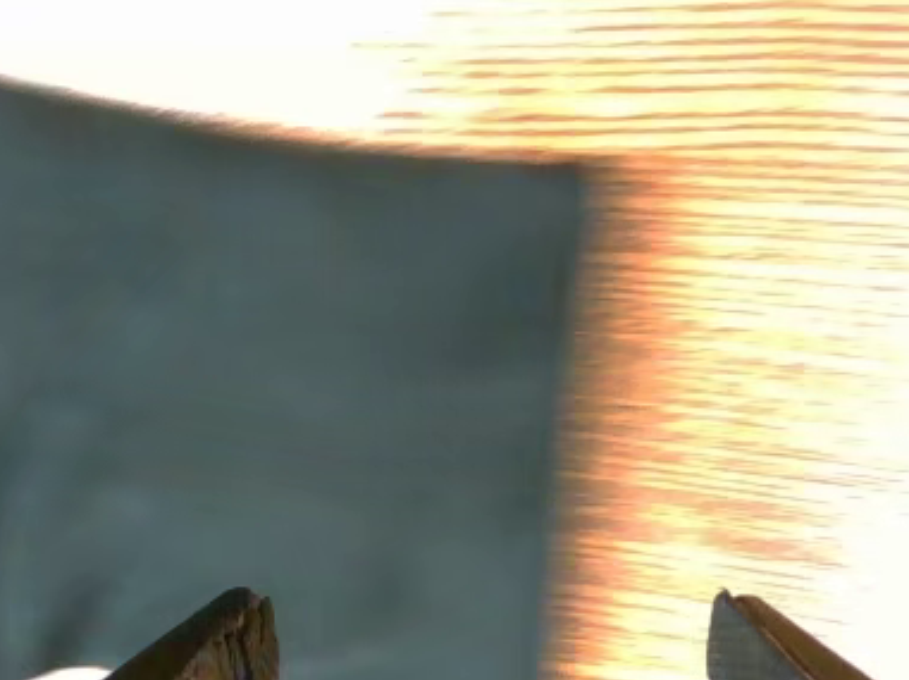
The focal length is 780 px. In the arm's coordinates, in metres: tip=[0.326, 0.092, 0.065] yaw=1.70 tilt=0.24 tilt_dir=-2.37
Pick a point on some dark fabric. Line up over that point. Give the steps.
Dark fabric: at (151, 354)
Where the gripper would land: (545, 422)
Error right in the picture ≈ -0.093 m
Error up in the picture ≈ 0.011 m
Picture right, in the arm's axes = (cos(yaw), sin(yaw)) = (cos(1.70), sin(1.70)) = (-0.129, 0.992)
Picture up, in the arm's axes = (-sin(yaw), cos(yaw)) = (-0.992, -0.129)
Move = error right × picture right + error up × picture up = -0.093 × (-0.129, 0.992) + 0.011 × (-0.992, -0.129) = (0.001, -0.094) m
Target = tip + move = (0.326, 0.092) + (0.001, -0.094) = (0.327, -0.002) m
Distance to move = √(0.001² + (-0.094)²) = 0.094 m
Already lined up (within 0.02 m)? 0.094 ≥ 0.02, so no
